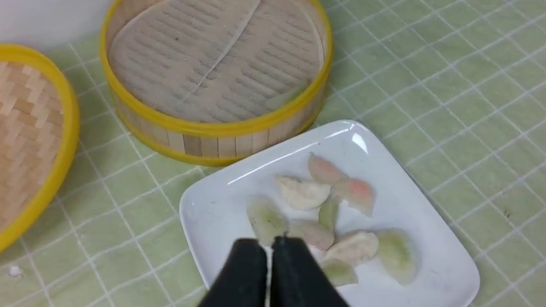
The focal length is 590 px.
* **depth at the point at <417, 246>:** 592 mm
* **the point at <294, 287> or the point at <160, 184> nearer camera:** The point at <294, 287>
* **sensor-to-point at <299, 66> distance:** 673 mm
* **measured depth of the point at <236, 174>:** 613 mm
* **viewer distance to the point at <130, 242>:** 583 mm
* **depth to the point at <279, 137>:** 630 mm
